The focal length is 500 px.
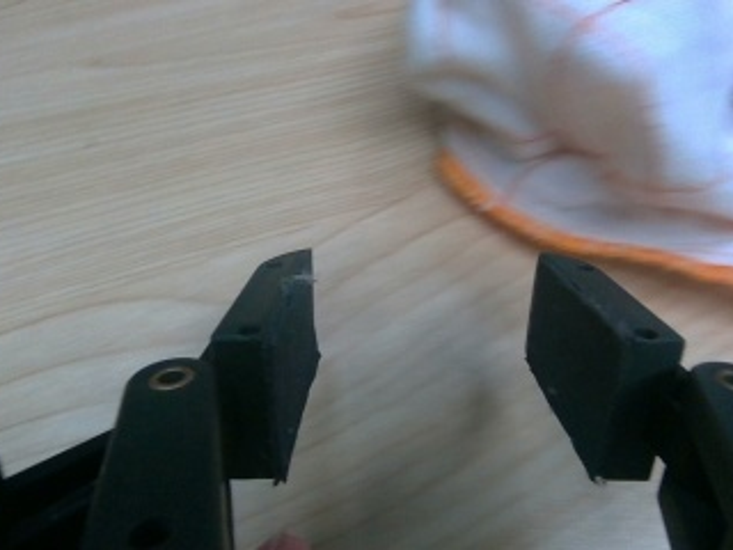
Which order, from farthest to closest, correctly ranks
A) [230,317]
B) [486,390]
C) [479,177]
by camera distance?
1. [479,177]
2. [486,390]
3. [230,317]

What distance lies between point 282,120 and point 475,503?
0.12m

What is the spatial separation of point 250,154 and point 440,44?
0.218 ft

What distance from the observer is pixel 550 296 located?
0.09 meters

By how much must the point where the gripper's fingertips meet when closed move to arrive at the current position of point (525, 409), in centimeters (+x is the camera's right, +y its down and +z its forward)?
(2.5, 2.4, 0.1)

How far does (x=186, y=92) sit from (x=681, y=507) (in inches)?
6.82

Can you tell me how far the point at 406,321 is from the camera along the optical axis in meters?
0.13

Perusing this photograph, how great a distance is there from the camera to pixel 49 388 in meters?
0.12

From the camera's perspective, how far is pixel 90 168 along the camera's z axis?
0.15 meters

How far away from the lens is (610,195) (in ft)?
0.44

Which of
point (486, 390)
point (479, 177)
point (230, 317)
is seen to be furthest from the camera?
point (479, 177)

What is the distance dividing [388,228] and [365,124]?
1.66 inches

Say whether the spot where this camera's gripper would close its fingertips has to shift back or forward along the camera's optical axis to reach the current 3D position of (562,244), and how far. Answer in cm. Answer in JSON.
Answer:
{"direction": "forward", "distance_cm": 2.3}

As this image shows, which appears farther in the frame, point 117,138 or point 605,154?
point 117,138

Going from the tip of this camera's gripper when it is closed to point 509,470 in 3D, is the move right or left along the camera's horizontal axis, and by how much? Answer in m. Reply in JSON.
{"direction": "right", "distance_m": 0.019}

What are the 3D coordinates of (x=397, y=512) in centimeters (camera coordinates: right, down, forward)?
(0.6, 4.9, 10.3)

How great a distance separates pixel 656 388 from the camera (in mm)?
70

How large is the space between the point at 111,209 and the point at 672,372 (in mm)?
141

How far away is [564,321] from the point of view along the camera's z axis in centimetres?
8.6

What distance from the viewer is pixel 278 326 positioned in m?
0.08

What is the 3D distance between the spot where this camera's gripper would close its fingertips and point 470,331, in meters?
0.02

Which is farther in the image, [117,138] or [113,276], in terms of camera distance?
[117,138]

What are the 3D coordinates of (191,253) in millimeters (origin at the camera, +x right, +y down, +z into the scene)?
(-47, -6, 135)

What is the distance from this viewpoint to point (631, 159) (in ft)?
0.38

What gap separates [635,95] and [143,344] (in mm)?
124

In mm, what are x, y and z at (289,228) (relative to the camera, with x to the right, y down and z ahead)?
(-21, -13, 140)
